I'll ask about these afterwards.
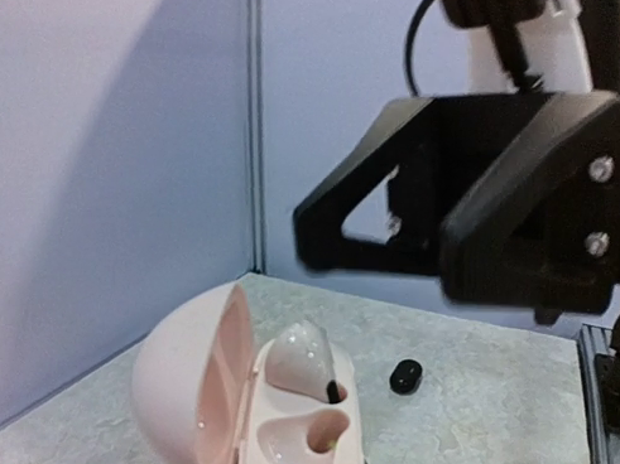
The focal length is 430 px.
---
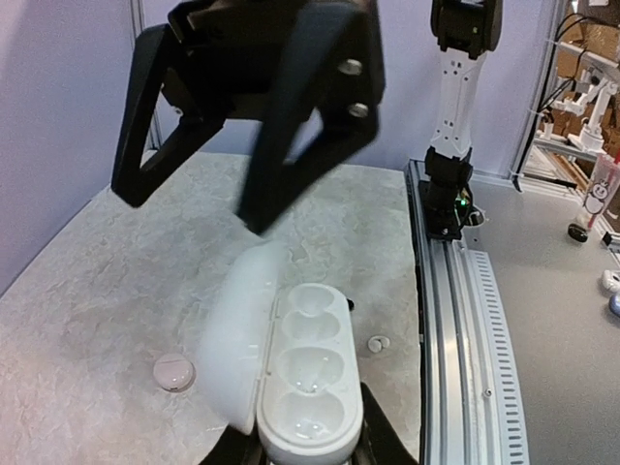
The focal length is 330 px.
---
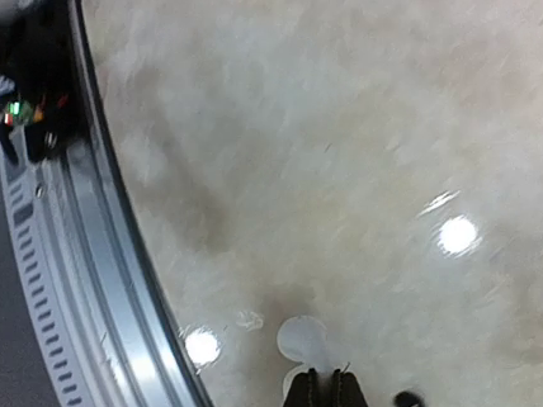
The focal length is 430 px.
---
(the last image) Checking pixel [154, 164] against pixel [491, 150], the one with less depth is pixel [491, 150].
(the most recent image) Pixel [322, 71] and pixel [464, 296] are 7.5 in apart.
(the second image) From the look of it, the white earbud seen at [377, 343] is 15.9 in from the camera.
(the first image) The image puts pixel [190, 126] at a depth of 29.7 in.
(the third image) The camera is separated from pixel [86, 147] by 14.0 in.
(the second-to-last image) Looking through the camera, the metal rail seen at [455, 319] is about 17.0 in away.
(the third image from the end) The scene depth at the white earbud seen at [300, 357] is 3.1 in.
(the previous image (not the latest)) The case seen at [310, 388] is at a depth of 2.6 in.
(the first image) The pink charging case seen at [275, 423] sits 2.7 in from the camera.
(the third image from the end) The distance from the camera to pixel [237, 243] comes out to 36.9 in.
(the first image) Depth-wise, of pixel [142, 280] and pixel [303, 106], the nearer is pixel [142, 280].
